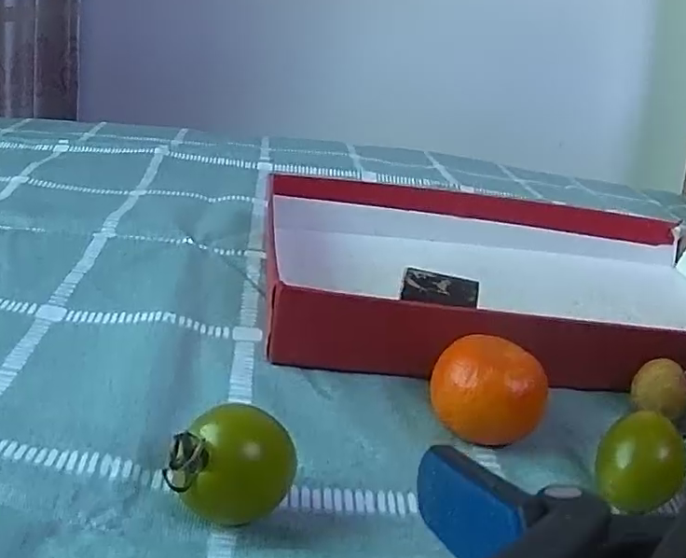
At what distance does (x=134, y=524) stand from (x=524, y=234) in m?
0.351

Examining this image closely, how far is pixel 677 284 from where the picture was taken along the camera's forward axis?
453mm

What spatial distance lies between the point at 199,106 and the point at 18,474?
1.194m

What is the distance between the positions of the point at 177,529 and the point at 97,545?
0.023m

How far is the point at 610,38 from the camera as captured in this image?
3.716ft

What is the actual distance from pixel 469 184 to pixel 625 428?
1.481 feet

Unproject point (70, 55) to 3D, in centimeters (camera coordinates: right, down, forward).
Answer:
(-53.9, -46.1, 128.6)

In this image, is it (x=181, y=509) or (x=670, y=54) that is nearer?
(x=181, y=509)

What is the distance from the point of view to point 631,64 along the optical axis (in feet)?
3.738

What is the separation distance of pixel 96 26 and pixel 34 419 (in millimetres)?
1259

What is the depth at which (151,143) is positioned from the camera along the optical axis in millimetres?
648

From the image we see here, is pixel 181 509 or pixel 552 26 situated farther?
pixel 552 26

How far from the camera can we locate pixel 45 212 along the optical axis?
0.402m

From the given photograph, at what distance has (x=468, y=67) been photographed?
119.8cm

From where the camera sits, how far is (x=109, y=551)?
0.161 m

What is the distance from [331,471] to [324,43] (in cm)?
112.1

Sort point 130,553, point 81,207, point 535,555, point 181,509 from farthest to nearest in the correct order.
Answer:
point 81,207, point 181,509, point 130,553, point 535,555

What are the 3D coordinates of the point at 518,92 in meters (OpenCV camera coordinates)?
(0.325, -0.328, 1.197)

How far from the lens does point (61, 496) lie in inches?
7.03

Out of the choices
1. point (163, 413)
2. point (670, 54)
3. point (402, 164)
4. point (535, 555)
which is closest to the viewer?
point (535, 555)

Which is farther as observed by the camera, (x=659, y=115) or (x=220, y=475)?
(x=659, y=115)

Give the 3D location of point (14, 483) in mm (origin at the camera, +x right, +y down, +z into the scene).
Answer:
(-93, 60, 178)

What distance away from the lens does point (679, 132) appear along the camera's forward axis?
3.705 feet
